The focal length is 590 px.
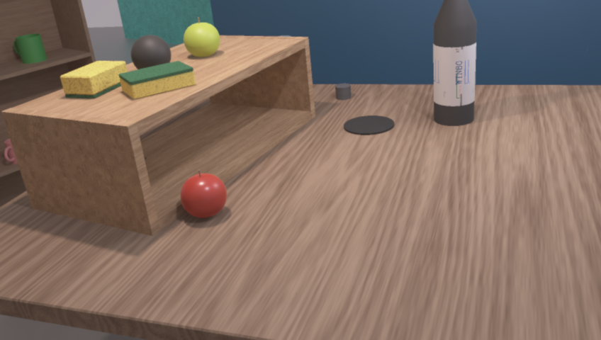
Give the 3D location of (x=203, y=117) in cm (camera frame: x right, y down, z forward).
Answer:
(-20.7, -11.2, 125.6)

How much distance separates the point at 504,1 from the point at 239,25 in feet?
2.29

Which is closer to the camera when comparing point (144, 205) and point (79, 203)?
point (144, 205)

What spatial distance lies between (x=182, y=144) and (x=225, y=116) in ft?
0.52

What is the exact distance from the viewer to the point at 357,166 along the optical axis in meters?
0.99

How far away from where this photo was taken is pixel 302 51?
1173mm

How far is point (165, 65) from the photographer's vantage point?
94.5 centimetres

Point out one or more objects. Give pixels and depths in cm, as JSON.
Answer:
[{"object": "coaster", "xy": [368, 125], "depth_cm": 115.5}, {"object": "ball", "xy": [150, 52], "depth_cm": 97.1}, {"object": "sponge", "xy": [93, 79], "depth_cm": 90.4}]

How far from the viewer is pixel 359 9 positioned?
59.69 inches

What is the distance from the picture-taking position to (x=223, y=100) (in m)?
1.32

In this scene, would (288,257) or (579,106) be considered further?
(579,106)

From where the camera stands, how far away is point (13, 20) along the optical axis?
2.10 meters

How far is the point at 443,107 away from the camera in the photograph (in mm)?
1112

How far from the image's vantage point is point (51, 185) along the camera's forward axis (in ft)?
2.99

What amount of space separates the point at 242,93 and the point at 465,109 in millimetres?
477

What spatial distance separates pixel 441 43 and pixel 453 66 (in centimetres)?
4.6

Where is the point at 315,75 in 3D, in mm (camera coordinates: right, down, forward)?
(40, -261, 1632)

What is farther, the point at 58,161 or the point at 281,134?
the point at 281,134
